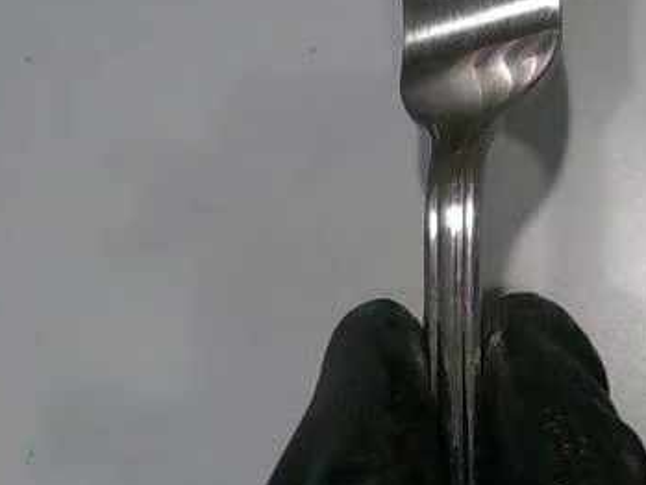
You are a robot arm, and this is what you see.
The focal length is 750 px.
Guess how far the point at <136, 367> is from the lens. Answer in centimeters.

approximately 13.3 centimeters

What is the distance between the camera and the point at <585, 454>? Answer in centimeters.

approximately 6.3 centimeters

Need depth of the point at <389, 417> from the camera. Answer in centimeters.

approximately 7.1 centimeters

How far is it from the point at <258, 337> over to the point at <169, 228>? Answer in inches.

approximately 1.2 inches

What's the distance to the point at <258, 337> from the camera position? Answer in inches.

approximately 4.9 inches

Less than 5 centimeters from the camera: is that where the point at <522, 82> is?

no

